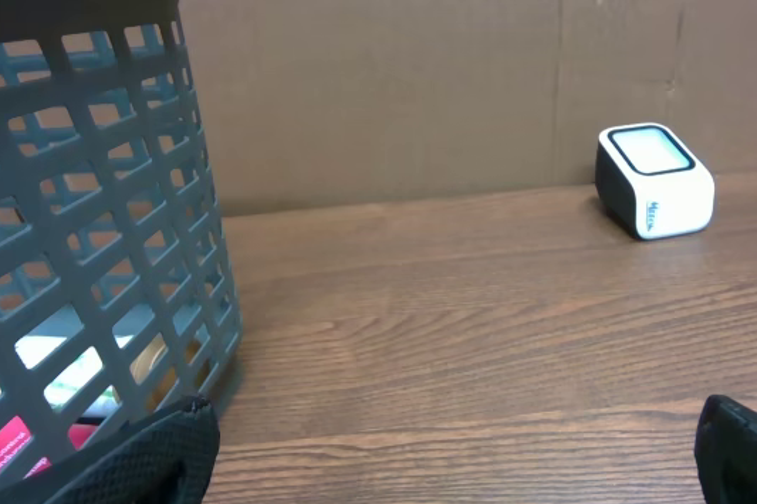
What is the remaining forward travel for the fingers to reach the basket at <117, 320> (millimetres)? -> 101 millimetres
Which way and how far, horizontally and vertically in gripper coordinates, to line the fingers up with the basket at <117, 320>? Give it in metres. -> Left: 0.148 metres; down: 0.044 metres
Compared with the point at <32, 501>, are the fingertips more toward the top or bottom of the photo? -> Top
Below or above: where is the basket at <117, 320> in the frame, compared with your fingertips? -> Above
